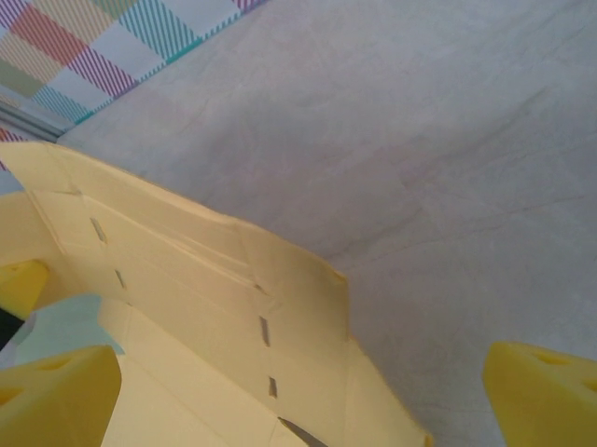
Prompt: Which object lies further away from the lens, the spot at pixel (427, 131) or the spot at pixel (539, 337)?
Response: The spot at pixel (427, 131) is more distant.

Prompt: Is it the spot at pixel (453, 279) or the spot at pixel (326, 61) that's farther from the camera?
Response: The farther one is the spot at pixel (326, 61).

Prompt: what's the real distance the spot at pixel (326, 61) to the spot at pixel (558, 133)
Answer in inches.
Response: 8.1 inches

Prompt: Where along the depth axis is the spot at pixel (23, 203), counting from the camera? Answer in inches.
Response: 9.3 inches.

Prompt: If you stretched a string from the spot at pixel (23, 203) straight to the spot at pixel (190, 142), how long would it be? Answer in inches.
Response: Close to 8.7 inches.

Prompt: Which is closer to where the photo was taken from, the spot at pixel (190, 142) or the spot at pixel (558, 133)?
Response: It's the spot at pixel (558, 133).

Prompt: How much is the distance from the spot at pixel (453, 279) to the spot at pixel (427, 131)? Answer in inches.
Response: Best guess: 4.1 inches.

